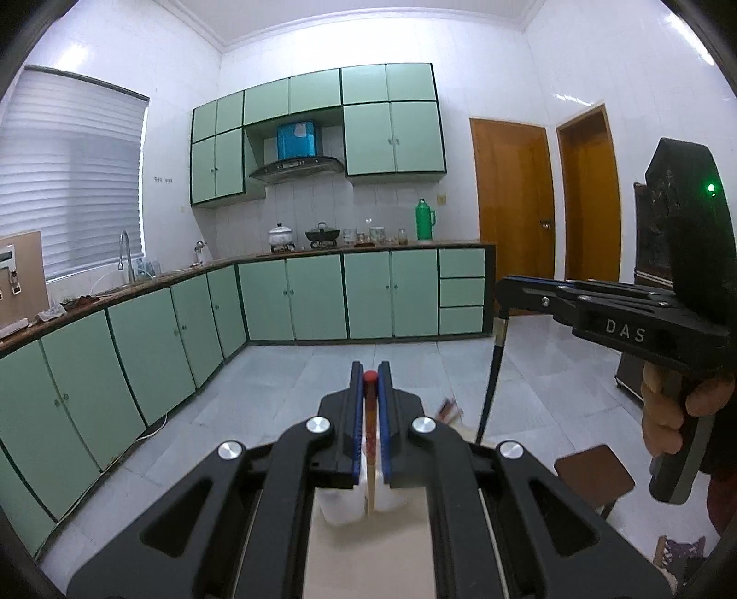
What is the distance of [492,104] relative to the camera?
217.7cm

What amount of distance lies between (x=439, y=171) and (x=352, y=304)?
4.203ft

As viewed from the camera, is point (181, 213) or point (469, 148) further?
point (469, 148)

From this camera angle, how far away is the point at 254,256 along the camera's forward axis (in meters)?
2.418

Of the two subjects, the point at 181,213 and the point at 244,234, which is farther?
the point at 244,234

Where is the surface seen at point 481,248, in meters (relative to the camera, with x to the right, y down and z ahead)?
(0.856, -0.416, 2.040)

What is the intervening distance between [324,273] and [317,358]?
2.178ft

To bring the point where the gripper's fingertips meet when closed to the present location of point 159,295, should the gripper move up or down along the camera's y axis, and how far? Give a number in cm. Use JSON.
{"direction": "up", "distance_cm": 7.8}

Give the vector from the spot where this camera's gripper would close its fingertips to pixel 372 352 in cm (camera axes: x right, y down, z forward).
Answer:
(2.0, 35.0, 204.8)

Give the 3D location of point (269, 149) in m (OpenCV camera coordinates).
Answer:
(-1.036, -1.572, 2.467)

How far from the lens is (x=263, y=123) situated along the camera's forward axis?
201.9 centimetres

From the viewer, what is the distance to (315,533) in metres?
0.318

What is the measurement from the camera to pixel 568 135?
2.031m

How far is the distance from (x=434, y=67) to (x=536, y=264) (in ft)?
7.698

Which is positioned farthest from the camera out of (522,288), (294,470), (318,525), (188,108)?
(188,108)

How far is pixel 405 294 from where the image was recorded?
2.194m

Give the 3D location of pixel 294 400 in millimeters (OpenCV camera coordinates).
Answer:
(-453, 580, 1573)

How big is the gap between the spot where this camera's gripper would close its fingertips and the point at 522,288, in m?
0.097

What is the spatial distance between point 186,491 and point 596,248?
300.2 cm

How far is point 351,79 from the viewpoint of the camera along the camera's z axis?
183.8 cm

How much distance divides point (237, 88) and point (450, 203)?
2744 millimetres

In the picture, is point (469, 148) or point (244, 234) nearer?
point (469, 148)

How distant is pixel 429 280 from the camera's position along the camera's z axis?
2146mm

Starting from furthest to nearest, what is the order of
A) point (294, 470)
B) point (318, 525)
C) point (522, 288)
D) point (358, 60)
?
point (358, 60) → point (318, 525) → point (522, 288) → point (294, 470)

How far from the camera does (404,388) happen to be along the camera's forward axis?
1.646 metres

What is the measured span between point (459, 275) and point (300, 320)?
1.349 meters

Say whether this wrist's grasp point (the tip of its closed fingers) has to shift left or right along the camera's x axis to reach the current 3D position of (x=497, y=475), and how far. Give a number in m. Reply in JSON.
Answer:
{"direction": "right", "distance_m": 0.036}
